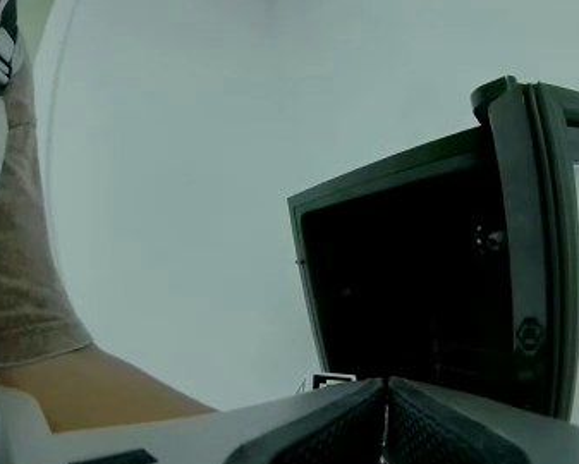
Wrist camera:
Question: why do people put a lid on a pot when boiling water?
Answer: It traps heat so the water boils faster.

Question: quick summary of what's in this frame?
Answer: A wrist-camera view of dark gripper fingers in front of an open, dark box-like appliance against a pale wall, with part of a person's arm at the left.

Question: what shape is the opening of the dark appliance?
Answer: It's roughly rectangular.

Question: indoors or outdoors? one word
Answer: Indoors

Question: How far is the point at (408, 284) from me, looking through this camera? Answer in m. Round it.
Answer: 0.51 meters.

Question: The spot at (505, 59) or the spot at (177, 109), farther from camera?
Answer: The spot at (177, 109).

Question: Next, the distance between the spot at (353, 193) and the point at (408, 284). Answer in m. Round it.
Answer: 0.31 meters.

